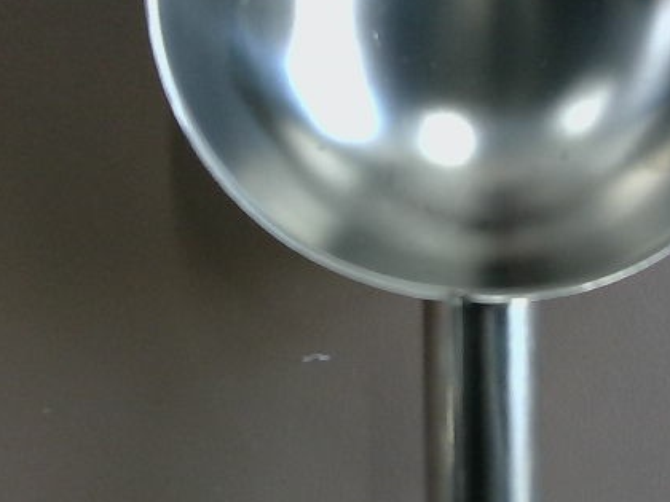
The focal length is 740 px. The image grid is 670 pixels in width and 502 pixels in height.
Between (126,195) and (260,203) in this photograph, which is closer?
(260,203)

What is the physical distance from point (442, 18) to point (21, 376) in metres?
0.115

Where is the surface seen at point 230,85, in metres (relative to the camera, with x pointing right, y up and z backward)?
(-0.017, 0.027, -0.120)

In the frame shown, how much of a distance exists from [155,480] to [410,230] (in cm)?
8.9

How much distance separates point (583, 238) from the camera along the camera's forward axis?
0.385 ft

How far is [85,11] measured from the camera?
148 millimetres

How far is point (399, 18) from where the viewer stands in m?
0.126

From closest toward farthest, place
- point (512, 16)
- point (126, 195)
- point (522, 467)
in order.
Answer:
1. point (522, 467)
2. point (512, 16)
3. point (126, 195)

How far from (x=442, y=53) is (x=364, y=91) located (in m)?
0.016

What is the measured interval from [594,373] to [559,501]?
3.1 cm

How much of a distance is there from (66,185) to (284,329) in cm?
5.3

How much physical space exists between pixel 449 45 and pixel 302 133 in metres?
0.030

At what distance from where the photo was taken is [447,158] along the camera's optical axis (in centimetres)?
12.5

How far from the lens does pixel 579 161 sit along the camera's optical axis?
4.81 inches

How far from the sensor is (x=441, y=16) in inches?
4.96

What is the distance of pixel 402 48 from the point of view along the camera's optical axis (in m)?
0.126

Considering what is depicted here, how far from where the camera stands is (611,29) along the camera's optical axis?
0.402 ft

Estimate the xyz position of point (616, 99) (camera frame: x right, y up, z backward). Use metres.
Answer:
(0.048, 0.026, -0.122)

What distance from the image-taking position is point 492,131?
0.410 feet

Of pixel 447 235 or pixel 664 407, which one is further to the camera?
pixel 664 407

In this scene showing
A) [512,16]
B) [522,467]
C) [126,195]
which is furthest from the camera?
[126,195]

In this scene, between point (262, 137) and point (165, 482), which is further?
point (165, 482)

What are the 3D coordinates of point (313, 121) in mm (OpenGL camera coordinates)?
(-4, 22, -124)
